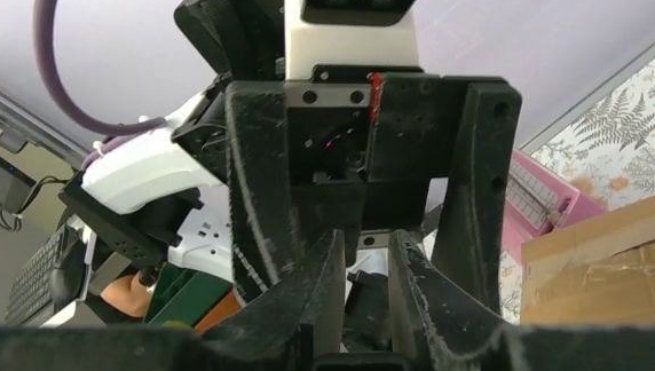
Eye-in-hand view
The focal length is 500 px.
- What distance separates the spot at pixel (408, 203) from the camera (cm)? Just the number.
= 24.5
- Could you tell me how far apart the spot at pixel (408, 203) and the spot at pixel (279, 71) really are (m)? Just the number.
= 0.096
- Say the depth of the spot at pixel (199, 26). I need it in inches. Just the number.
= 10.7
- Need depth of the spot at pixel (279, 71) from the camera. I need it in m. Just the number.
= 0.262
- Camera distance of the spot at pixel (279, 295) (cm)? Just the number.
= 9.1
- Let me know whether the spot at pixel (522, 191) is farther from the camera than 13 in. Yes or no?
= yes
